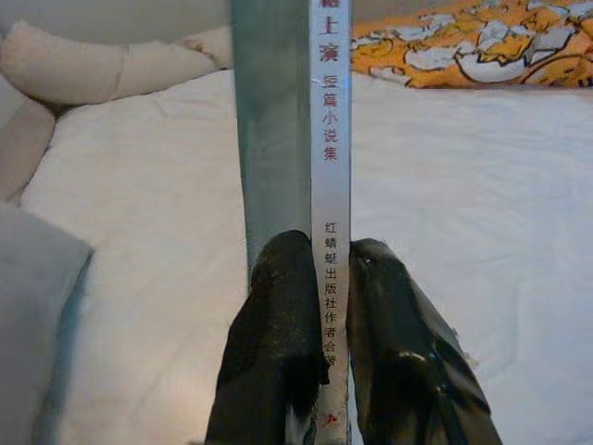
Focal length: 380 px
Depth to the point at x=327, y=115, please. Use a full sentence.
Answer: Along the camera's viewing axis, the point at x=327, y=115 is 8.1 cm out.
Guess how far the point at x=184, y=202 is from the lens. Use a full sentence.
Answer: The camera sees the point at x=184, y=202 at a depth of 52.5 cm.
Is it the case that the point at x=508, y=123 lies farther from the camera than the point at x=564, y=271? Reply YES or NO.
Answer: YES.
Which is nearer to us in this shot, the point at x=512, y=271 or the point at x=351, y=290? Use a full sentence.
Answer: Of the point at x=512, y=271 and the point at x=351, y=290, nearest the camera position is the point at x=351, y=290.
